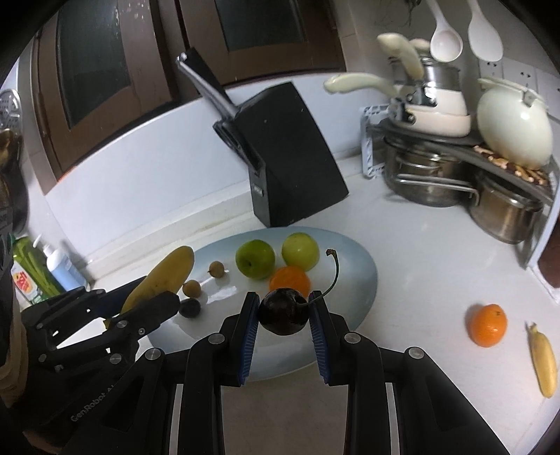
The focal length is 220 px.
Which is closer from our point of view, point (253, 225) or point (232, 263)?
point (232, 263)

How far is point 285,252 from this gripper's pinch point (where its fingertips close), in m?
0.14

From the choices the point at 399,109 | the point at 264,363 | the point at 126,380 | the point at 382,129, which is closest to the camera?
the point at 126,380

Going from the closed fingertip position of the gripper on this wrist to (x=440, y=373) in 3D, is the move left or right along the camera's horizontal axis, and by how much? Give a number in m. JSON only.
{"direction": "right", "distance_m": 0.056}

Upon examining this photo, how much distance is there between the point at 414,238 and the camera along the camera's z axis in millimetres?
288

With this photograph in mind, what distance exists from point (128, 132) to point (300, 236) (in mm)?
356

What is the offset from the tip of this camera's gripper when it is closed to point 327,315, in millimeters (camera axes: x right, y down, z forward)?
(20, -1, -33)

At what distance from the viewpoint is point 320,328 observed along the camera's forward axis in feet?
0.29

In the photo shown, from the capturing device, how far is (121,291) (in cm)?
12.4

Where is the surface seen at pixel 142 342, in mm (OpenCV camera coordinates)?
(-199, 144, 232)

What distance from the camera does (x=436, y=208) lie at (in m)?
0.33

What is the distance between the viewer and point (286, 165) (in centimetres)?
31.1

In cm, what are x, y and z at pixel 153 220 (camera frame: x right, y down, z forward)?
(-27.0, -4.1, 38.8)

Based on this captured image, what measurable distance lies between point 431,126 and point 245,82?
1.206 ft

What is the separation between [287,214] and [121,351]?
31.6 cm

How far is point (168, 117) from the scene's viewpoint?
0.30 m

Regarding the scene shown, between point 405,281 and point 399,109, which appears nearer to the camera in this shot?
point 405,281

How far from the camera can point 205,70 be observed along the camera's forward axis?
20.4 cm

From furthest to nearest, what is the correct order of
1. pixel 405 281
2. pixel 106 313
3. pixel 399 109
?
1. pixel 399 109
2. pixel 405 281
3. pixel 106 313

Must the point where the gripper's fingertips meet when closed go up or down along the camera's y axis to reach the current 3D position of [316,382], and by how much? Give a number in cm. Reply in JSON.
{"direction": "down", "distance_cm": 9.8}

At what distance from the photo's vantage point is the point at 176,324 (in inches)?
9.70

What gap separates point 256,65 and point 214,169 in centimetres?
25.0

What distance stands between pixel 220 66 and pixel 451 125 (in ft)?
1.47

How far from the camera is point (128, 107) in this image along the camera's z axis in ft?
0.89

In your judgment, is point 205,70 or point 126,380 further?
point 205,70

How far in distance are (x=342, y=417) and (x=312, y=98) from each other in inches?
19.73

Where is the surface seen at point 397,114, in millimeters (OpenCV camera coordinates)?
(205, -226, 300)
